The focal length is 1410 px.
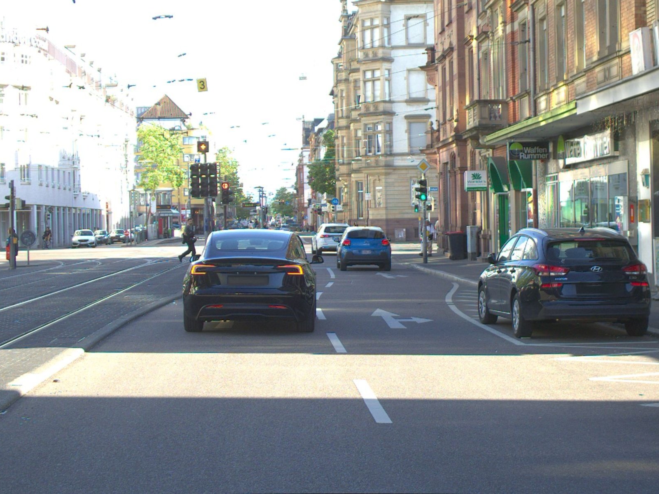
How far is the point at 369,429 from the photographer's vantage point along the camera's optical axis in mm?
10728

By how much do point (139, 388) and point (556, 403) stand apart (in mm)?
3873

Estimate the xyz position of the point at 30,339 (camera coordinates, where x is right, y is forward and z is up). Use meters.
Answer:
(-3.94, 18.66, -1.21)

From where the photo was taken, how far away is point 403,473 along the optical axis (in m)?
8.93

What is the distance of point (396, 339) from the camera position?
62.8ft

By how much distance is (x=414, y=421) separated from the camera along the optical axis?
1124 centimetres

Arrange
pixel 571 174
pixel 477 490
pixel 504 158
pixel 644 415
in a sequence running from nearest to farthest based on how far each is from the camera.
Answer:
pixel 477 490
pixel 644 415
pixel 571 174
pixel 504 158

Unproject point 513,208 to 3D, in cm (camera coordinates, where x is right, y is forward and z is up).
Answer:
(622, 4767, 130)

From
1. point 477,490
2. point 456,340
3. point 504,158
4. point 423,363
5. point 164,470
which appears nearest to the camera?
point 477,490

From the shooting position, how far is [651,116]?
94.8ft

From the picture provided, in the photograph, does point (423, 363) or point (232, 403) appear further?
point (423, 363)

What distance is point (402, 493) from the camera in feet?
26.9

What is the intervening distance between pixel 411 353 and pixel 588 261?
3.25 m

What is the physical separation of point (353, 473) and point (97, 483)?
5.21ft

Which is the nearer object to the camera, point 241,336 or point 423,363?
point 423,363

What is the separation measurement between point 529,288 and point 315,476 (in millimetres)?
9966

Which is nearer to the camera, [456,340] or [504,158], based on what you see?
[456,340]

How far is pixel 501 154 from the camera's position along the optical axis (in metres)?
49.2

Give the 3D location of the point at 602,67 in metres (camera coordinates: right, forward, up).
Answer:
(6.40, 32.98, 4.17)

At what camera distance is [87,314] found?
23.4 metres

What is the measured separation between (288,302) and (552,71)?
23.4 meters

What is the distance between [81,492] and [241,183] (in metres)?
44.7

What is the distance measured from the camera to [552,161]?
1523 inches
